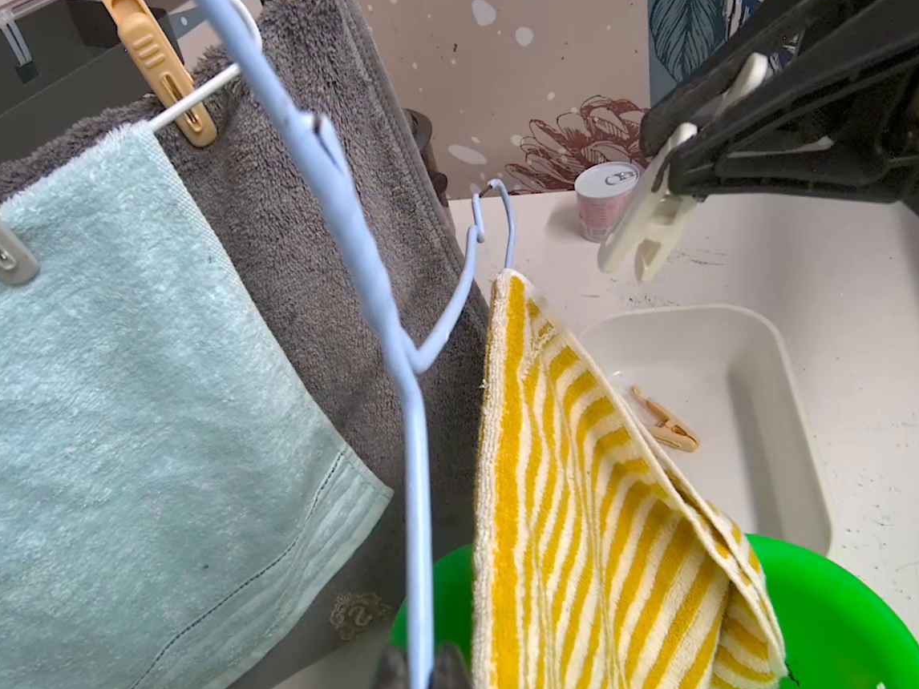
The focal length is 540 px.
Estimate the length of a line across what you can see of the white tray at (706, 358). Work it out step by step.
Actual size ≈ 22.1 cm
Edges: (659, 308), (830, 542)
Apparent size = √((830 - 659)² + (542 - 308)²) = 290 px
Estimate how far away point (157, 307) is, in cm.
21.9
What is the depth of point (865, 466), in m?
0.408
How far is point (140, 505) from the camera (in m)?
0.264
